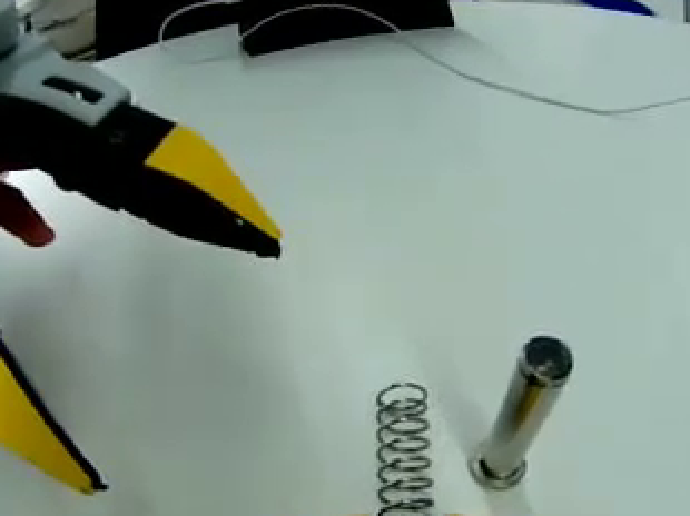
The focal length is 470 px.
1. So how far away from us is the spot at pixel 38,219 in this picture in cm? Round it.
about 16 centimeters
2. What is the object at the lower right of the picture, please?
A shiny metal pin
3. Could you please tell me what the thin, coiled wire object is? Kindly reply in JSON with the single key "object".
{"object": "spring"}
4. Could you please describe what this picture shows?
A gripper with black and yellow fingers reaches over a white table on which a coiled metal spring and a shiny metal pin are standing, with a thin cable and dark items in the background.
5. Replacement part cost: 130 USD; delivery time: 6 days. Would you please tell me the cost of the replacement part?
130 USD
